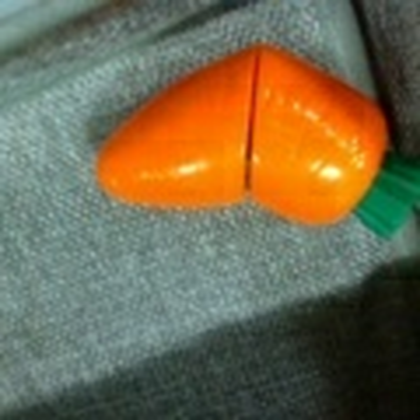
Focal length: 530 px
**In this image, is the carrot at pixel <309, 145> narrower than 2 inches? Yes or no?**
yes

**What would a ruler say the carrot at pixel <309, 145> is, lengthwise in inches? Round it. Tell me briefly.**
About 2 inches.

